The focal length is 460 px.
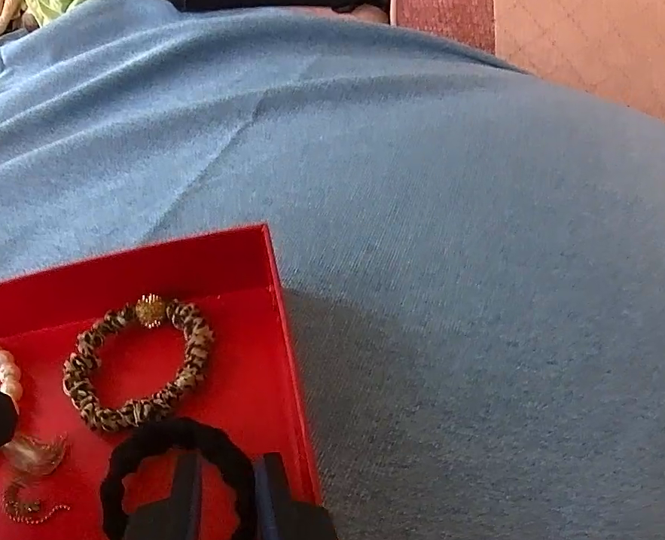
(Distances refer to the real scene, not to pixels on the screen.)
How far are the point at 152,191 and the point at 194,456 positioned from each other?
183 millimetres

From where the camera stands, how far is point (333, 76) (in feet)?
1.09

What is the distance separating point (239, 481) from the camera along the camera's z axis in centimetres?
13.1

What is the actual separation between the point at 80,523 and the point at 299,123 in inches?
10.04

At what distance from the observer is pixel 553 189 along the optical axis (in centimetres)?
24.8

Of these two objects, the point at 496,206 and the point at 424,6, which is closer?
the point at 496,206

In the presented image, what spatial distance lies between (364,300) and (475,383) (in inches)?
2.26

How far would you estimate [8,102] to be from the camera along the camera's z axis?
0.32 m

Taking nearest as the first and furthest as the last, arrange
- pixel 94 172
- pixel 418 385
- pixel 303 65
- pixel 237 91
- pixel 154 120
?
pixel 418 385 → pixel 94 172 → pixel 154 120 → pixel 237 91 → pixel 303 65

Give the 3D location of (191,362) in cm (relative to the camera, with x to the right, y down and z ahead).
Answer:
(-5.1, 3.4, 16.2)

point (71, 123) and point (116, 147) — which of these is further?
point (71, 123)

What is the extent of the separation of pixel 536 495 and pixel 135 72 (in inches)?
14.71

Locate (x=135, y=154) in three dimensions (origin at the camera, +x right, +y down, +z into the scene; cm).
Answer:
(-12.2, -7.8, 27.2)

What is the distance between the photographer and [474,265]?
0.684 feet

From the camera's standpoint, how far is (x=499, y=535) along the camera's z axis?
129 millimetres

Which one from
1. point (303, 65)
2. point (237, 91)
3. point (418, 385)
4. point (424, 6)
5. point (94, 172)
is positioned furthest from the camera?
point (424, 6)

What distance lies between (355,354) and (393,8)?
417 mm

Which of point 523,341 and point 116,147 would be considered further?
point 116,147

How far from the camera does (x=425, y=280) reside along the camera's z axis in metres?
0.20

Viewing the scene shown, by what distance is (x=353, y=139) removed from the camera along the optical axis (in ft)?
0.91

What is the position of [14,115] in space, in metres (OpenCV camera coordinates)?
(-0.256, -0.145, 0.310)

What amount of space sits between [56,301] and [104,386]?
0.05 m

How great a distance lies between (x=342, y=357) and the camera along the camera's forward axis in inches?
6.94
